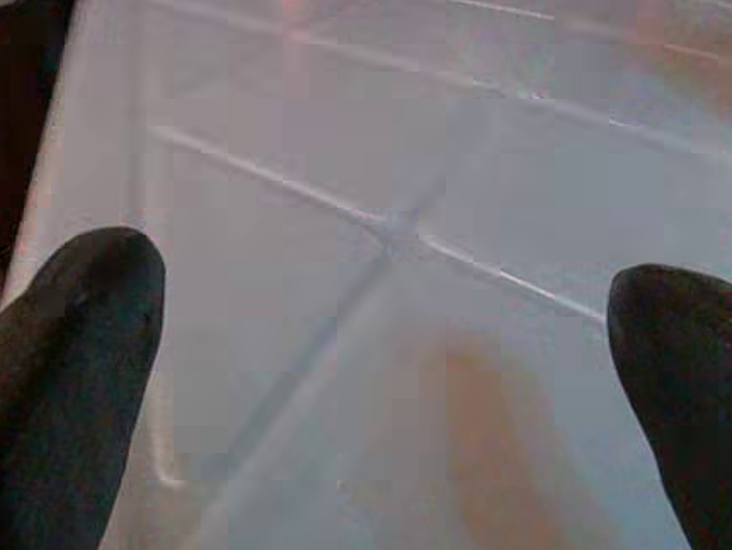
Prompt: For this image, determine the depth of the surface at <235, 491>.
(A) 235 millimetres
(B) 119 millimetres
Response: (B) 119 millimetres

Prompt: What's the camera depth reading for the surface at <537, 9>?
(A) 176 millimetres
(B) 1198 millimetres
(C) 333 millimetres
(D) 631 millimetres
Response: (C) 333 millimetres

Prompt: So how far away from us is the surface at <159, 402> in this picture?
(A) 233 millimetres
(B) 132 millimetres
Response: (B) 132 millimetres

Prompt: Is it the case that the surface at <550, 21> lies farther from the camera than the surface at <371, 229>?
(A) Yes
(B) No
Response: (A) Yes

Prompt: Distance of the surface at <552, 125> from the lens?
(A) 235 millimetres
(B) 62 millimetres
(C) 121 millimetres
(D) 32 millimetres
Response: (A) 235 millimetres

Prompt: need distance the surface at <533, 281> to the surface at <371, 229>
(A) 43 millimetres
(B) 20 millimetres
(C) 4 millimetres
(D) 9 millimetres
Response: (A) 43 millimetres

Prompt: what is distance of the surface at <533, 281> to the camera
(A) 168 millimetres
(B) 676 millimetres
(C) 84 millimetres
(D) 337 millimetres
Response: (A) 168 millimetres

